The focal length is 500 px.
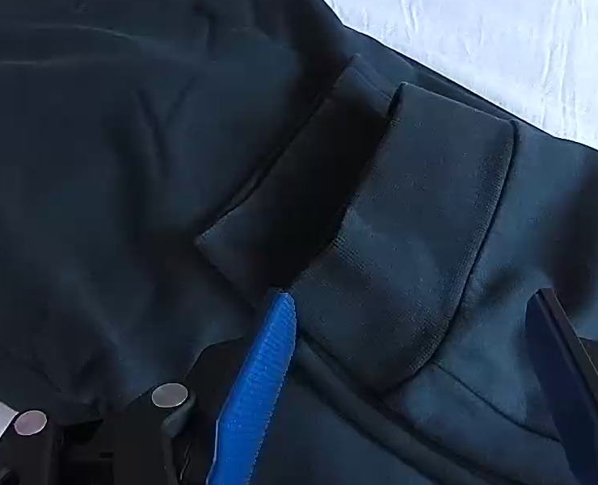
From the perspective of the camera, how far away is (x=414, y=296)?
16.6 cm

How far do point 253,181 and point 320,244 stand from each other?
40 millimetres

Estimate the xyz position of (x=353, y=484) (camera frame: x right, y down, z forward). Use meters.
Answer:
(0.014, 0.079, 0.148)

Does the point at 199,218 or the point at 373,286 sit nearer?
the point at 373,286

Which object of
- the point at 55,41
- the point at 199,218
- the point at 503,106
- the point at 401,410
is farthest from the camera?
the point at 503,106

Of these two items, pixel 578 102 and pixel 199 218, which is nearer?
pixel 199 218

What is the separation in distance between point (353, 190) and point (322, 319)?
5.0 cm

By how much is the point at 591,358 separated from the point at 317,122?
148 mm

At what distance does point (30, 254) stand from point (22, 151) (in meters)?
0.049

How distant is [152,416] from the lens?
0.258ft

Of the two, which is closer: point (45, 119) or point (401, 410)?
point (401, 410)

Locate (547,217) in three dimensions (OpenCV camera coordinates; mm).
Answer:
(98, -8, 180)

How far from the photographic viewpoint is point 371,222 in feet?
0.565

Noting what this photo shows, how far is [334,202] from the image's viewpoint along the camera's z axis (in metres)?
0.187

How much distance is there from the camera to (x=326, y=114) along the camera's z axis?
201mm

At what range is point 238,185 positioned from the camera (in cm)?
19.8

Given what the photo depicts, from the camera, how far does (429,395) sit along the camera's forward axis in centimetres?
15.8

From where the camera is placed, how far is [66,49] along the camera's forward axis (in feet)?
0.731

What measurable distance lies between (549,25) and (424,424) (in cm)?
29.8

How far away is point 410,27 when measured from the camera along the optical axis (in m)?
0.286

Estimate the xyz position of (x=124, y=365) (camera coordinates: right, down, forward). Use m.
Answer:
(-0.065, 0.045, 0.170)

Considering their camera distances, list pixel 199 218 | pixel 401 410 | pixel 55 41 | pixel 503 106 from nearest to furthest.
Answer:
pixel 401 410
pixel 199 218
pixel 55 41
pixel 503 106

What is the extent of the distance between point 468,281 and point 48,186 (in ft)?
0.564
